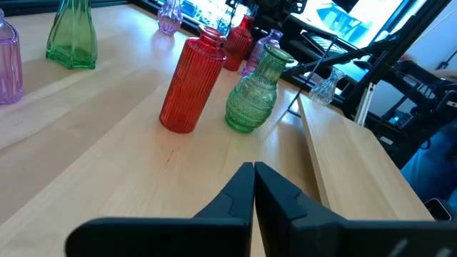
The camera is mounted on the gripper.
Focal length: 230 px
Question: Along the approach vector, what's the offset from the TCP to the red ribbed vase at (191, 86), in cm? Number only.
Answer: 18

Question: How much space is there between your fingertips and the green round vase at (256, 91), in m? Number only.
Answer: 0.25

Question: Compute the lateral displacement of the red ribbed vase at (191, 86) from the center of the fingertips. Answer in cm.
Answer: left 6

